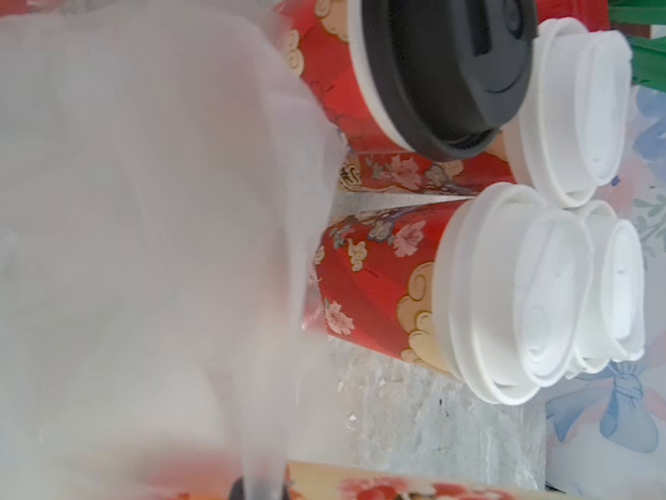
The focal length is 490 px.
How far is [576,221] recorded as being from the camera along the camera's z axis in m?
0.227

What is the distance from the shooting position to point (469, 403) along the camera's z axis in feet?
1.738

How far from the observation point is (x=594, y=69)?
252 millimetres

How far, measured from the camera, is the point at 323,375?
38.0 cm

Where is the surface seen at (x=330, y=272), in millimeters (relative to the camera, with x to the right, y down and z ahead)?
(-3, 10, 261)

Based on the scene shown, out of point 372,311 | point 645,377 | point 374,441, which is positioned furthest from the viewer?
point 645,377

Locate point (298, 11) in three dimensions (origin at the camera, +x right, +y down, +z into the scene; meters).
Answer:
(-0.015, -0.089, 0.192)

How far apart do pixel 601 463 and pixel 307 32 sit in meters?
0.701

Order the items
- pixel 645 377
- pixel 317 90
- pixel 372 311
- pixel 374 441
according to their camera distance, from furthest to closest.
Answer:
pixel 645 377, pixel 374 441, pixel 372 311, pixel 317 90

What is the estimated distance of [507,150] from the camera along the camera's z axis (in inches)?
10.00

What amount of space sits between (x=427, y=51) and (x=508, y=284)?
0.290 feet

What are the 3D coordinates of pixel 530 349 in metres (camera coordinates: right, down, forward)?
(0.074, 0.035, 0.206)

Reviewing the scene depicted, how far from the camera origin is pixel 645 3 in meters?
0.344

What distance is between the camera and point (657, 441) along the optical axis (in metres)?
0.658

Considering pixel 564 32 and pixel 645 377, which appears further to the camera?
pixel 645 377

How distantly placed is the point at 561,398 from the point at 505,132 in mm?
579

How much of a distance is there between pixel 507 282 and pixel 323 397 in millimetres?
217

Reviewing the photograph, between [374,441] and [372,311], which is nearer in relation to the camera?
[372,311]

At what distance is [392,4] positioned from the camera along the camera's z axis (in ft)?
0.529

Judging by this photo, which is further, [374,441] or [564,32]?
[374,441]

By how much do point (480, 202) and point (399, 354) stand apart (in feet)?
0.256

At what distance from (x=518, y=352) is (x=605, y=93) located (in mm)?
140

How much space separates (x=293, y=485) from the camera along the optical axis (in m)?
0.128
